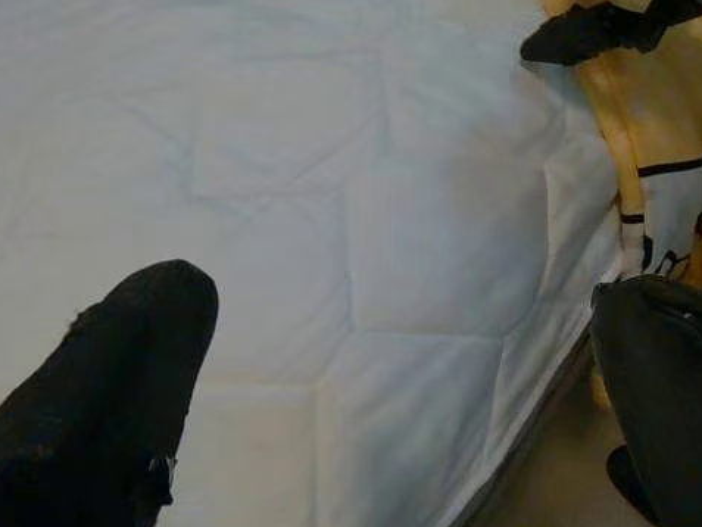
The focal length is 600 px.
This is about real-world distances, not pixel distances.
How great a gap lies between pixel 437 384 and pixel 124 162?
234 mm

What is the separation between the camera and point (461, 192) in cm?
34.3

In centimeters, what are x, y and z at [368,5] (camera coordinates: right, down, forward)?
(1.2, -17.7, 40.6)

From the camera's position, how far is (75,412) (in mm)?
62

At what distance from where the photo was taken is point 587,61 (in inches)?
14.30

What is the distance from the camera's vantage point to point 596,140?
1.208ft

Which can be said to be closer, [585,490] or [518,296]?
[518,296]

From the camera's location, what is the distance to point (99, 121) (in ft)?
1.293

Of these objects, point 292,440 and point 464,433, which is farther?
point 464,433

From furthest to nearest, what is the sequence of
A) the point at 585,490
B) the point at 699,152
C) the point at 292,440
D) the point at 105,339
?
the point at 585,490
the point at 699,152
the point at 292,440
the point at 105,339

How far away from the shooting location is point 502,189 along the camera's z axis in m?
0.347

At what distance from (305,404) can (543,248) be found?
0.165m

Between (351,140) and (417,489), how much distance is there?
20.0cm

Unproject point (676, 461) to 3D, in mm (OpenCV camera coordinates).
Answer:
(40, 25, 75)

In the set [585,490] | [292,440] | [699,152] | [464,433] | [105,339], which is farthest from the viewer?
[585,490]

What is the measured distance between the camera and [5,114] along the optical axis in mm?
413

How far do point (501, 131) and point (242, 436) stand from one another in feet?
0.741

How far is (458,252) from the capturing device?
33.2cm

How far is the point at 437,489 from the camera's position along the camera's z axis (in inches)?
13.07

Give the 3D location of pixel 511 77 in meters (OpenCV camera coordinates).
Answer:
(0.100, -0.116, 0.369)

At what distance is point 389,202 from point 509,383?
12.6 cm

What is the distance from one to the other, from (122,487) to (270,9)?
0.409 m
